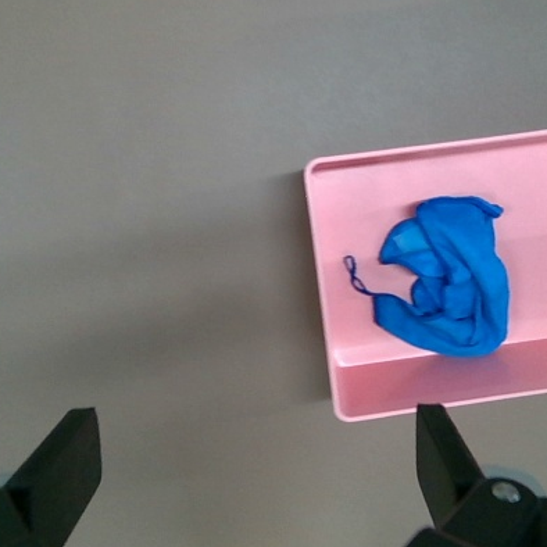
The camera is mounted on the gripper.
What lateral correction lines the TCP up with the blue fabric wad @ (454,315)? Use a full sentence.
In the left-right direction, the blue fabric wad @ (454,315) is displaced from the claw by 18.4 centimeters to the right.
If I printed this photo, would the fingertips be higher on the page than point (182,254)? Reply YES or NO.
NO.
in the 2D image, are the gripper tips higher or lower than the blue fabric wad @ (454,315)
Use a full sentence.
The gripper tips are lower in the 2D image.
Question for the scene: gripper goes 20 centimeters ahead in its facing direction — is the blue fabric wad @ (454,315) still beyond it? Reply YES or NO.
YES
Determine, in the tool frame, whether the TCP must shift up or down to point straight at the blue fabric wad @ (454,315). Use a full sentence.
In the gripper's frame, the vertical direction toward the blue fabric wad @ (454,315) is down.
